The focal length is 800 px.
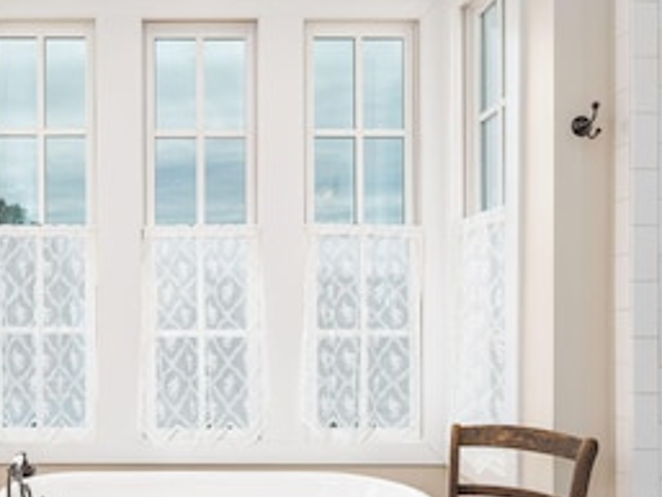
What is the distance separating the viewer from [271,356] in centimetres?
325

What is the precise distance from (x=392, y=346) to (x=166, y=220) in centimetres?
107

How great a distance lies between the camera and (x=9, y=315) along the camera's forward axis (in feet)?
10.2

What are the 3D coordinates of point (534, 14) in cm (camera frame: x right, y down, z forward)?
(61, -71, 267)

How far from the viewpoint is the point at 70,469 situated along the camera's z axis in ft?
10.1

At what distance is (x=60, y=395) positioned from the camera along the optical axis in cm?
313

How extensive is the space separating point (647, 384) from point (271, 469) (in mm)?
1488

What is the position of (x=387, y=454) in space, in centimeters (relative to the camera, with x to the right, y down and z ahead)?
(22, 84, 322)

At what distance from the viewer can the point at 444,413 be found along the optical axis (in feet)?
10.7

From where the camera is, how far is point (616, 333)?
7.88 ft

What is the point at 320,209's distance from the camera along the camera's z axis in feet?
11.2

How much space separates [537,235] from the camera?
2.59 meters

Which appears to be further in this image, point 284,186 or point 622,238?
point 284,186

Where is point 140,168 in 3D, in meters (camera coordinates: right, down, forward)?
(-0.79, -0.32, 3.28)

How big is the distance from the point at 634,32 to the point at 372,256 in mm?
1280

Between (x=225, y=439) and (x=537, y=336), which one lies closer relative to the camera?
(x=537, y=336)

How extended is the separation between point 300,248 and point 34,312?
1.11 meters

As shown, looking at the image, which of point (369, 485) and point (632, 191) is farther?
point (369, 485)

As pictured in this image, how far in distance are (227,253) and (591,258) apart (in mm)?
1421

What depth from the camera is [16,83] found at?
3337mm

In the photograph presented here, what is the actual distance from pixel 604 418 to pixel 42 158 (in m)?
2.36
